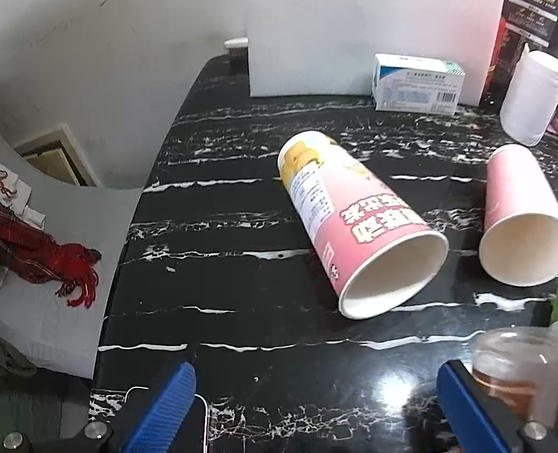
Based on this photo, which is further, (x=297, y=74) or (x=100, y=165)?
(x=100, y=165)

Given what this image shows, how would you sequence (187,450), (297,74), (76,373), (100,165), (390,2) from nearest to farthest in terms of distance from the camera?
1. (187,450)
2. (390,2)
3. (297,74)
4. (76,373)
5. (100,165)

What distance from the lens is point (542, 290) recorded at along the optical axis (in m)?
0.238

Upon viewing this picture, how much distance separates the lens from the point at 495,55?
0.375 m

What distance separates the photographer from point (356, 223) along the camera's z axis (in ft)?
0.686

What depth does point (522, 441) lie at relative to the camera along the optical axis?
2.06 inches

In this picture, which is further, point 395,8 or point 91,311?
point 91,311

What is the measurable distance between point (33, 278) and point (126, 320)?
0.583 meters

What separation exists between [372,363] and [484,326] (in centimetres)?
10.4

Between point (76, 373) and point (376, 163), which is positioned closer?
point (376, 163)

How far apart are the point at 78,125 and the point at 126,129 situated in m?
0.155

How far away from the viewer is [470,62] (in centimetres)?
38.1

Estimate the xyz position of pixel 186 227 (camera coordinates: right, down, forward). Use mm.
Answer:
(-95, 0, 329)

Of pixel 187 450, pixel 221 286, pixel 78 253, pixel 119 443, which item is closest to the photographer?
pixel 119 443

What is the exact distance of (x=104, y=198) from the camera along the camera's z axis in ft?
2.645

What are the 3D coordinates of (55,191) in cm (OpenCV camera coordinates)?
(-61.4, -11.3, 75.5)

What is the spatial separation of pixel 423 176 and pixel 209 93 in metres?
0.358

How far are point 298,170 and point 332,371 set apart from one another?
163 mm

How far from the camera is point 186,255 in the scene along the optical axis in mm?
307

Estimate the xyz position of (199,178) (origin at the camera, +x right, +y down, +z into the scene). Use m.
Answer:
(-0.092, -0.057, 0.374)

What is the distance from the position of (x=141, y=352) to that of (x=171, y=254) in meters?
0.099

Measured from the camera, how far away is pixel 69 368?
562 millimetres

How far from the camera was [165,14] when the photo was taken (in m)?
0.549
